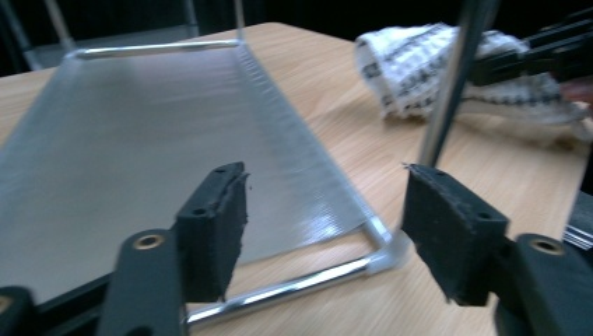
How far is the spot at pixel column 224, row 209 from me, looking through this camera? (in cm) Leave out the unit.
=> 7.7
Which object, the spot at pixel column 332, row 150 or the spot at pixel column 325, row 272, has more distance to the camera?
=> spot at pixel column 332, row 150
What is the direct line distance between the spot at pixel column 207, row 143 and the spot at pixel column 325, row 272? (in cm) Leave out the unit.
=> 17.4
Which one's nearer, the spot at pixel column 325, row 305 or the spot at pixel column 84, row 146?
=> spot at pixel column 325, row 305
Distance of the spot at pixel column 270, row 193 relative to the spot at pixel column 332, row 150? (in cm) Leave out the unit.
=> 8.1
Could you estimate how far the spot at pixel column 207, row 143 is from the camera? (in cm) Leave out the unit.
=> 29.3
